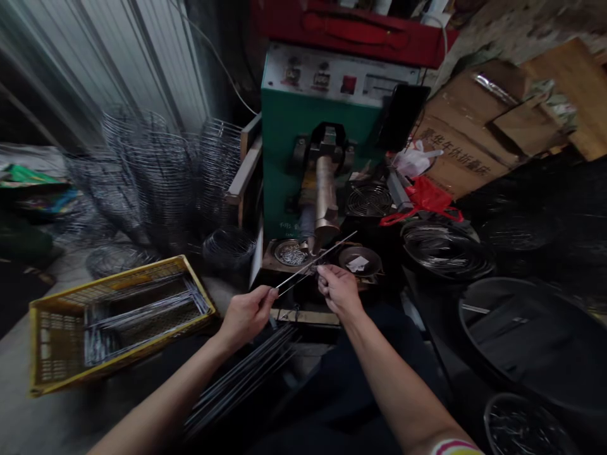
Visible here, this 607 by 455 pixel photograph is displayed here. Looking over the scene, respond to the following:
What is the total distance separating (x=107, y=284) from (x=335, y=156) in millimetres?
1093

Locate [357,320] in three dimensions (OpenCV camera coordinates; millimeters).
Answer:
(91, 207, 335)

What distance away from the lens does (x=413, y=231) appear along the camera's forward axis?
852 mm

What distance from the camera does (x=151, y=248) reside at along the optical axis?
105.7 cm

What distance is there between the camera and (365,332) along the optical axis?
32.2 cm

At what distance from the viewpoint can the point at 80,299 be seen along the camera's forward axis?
82.8 centimetres

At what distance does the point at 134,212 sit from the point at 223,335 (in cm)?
95.1

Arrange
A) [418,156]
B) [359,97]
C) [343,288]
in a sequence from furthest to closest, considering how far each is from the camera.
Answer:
[418,156] → [359,97] → [343,288]

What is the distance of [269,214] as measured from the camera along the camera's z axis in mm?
857

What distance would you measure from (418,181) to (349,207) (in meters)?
0.490

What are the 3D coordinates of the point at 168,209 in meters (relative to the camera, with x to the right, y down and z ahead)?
(-0.622, -0.112, 0.923)

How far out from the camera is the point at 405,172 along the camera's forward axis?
0.669 metres

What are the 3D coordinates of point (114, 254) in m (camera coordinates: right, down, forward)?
(-0.918, 0.173, 0.978)

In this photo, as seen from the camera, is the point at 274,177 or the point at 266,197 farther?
the point at 266,197

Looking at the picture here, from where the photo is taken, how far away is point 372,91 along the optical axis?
17.32 inches

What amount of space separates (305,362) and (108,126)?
1.453 m

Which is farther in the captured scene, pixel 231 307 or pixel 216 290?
pixel 216 290

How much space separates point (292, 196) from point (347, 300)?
513mm

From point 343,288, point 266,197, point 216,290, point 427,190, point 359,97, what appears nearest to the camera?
point 343,288

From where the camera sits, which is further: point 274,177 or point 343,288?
point 274,177

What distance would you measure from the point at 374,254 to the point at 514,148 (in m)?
0.848

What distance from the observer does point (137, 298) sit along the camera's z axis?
959 mm

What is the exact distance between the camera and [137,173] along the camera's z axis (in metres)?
0.709
